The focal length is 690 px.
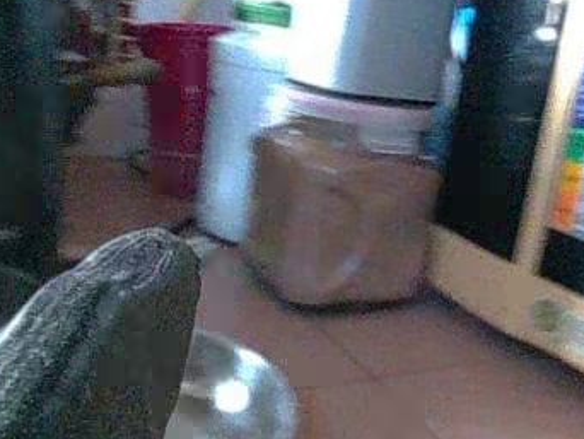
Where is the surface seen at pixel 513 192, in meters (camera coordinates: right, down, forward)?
(0.136, -0.017, 0.410)

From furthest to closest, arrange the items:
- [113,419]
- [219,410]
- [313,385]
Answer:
[313,385]
[219,410]
[113,419]

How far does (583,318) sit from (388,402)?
0.119 meters

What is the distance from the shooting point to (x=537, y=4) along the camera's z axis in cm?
39.8

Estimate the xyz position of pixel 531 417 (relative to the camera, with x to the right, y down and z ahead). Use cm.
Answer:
(13.2, 10.9, 36.1)

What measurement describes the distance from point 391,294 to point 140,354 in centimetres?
39.9

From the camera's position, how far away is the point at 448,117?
46.8 cm

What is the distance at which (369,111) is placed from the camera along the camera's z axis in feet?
1.416

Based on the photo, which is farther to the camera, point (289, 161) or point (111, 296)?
point (289, 161)

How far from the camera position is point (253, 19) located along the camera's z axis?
1.791 feet

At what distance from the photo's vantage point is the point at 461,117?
17.88 inches

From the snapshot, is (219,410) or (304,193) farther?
(304,193)

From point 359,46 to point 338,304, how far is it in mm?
171

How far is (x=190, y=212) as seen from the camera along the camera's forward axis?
63.1 cm

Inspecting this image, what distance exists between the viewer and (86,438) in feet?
0.217

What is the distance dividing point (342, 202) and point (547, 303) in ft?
0.460

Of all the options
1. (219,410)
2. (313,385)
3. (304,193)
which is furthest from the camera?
(304,193)

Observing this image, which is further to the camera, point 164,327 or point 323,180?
point 323,180

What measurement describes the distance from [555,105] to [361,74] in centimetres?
12.7

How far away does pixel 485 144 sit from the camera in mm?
433

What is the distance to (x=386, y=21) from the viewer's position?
1.451 feet

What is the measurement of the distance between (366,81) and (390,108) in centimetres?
2.6

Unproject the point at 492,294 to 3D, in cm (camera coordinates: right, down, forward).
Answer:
(12.8, 4.8, 42.4)
